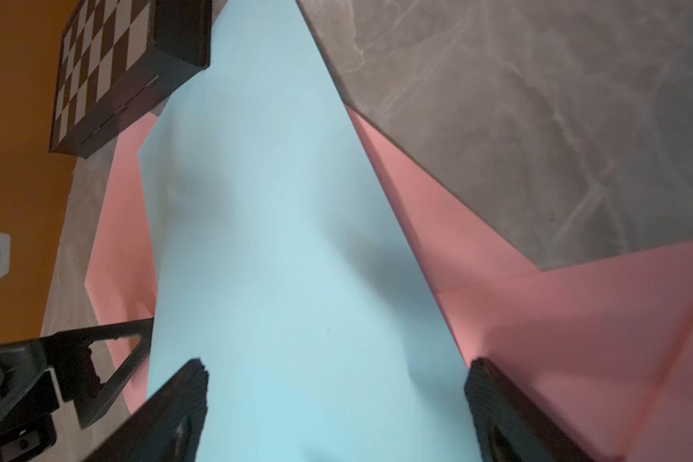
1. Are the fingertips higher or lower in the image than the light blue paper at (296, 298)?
lower
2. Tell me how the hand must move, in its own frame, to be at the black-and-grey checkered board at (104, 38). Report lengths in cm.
left by 21.2, up by 8.3, forward by 24.6
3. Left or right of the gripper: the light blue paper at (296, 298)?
left
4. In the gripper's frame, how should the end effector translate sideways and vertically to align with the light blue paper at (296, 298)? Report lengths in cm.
left by 2.1, down by 2.1
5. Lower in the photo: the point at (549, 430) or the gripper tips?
the point at (549, 430)
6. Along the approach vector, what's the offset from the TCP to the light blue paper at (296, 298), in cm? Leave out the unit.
5.3
